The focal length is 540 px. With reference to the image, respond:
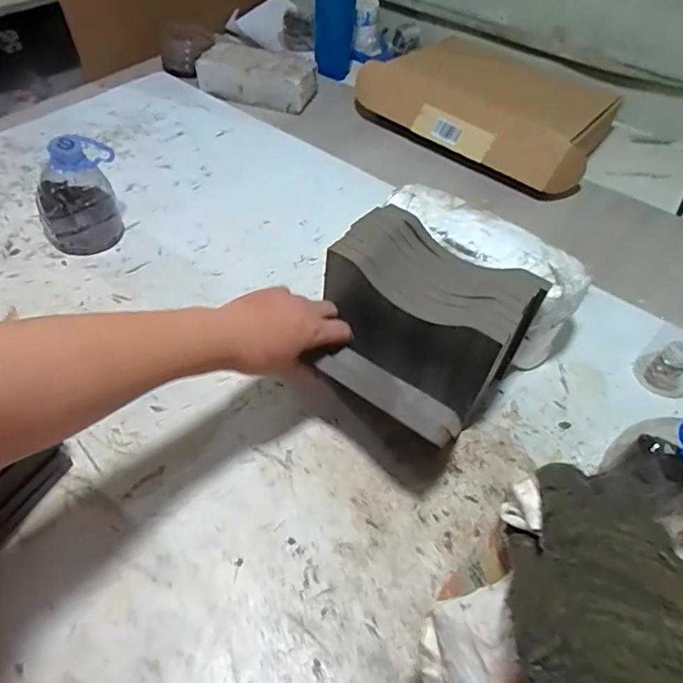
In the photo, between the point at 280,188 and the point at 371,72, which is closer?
the point at 280,188

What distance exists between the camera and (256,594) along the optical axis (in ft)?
1.498

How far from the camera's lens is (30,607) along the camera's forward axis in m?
0.432

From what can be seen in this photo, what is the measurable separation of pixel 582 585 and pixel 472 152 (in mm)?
808

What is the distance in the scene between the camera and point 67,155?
2.075ft

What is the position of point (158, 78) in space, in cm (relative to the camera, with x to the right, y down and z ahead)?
(-35.8, -51.4, 105.7)

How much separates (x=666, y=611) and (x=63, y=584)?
1.431 feet

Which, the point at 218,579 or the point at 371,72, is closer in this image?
the point at 218,579

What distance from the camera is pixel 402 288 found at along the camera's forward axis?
52.6cm

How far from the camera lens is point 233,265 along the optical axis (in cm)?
73.9

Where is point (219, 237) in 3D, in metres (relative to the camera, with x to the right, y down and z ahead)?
(-0.174, -0.148, 0.770)

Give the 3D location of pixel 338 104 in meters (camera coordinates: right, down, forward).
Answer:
(-0.006, -0.465, 1.058)

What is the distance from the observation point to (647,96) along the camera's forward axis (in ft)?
3.581

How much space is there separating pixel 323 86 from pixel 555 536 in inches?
40.52

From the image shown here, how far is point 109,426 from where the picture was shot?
1.792ft

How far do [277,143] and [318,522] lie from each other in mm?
699

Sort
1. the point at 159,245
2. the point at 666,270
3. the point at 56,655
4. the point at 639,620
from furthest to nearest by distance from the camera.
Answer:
the point at 666,270 > the point at 159,245 > the point at 56,655 > the point at 639,620

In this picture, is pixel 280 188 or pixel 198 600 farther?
pixel 280 188

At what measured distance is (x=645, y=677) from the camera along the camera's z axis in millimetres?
212

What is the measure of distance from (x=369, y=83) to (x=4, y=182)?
2.115ft

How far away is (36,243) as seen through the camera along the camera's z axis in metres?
0.732

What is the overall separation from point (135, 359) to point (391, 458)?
0.304 m

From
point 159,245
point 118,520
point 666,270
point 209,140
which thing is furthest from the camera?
point 209,140
